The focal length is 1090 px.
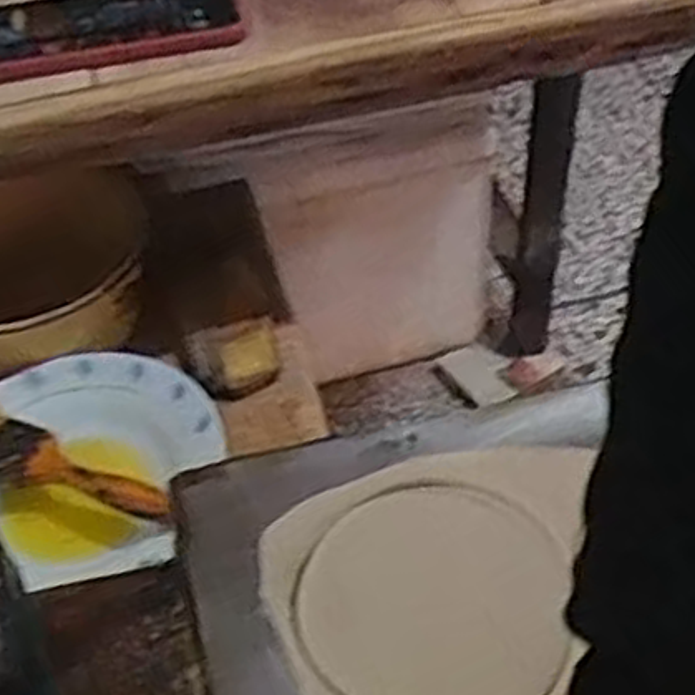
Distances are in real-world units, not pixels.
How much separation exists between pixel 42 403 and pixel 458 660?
1.317 feet

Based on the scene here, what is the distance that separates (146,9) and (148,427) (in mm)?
276

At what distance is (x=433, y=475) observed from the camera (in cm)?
52.6

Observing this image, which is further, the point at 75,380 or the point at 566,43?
the point at 75,380

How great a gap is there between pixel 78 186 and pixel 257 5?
0.527 feet

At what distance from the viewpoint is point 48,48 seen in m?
0.643

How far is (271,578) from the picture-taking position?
0.486m

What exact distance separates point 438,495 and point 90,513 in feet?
0.911

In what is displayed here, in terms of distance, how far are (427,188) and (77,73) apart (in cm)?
63.8

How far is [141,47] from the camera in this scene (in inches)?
25.06

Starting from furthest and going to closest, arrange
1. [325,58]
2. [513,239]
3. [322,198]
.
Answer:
[513,239], [322,198], [325,58]

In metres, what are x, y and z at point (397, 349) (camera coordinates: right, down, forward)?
(0.063, 0.002, 1.383)

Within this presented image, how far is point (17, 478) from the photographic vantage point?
0.708 m

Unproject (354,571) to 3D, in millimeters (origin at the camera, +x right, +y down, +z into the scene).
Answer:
(3, 100, 491)

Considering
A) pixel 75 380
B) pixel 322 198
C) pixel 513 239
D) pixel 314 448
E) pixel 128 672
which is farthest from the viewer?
pixel 513 239

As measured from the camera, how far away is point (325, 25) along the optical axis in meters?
0.664

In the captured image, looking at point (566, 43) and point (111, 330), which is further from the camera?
point (111, 330)

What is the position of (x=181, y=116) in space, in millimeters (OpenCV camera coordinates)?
(-97, -136, 632)

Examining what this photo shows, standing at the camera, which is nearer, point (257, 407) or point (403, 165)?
point (257, 407)

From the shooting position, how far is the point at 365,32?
0.662m

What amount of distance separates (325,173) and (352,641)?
747 millimetres

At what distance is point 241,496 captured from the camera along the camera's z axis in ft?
1.725

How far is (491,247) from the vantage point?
4.299 ft
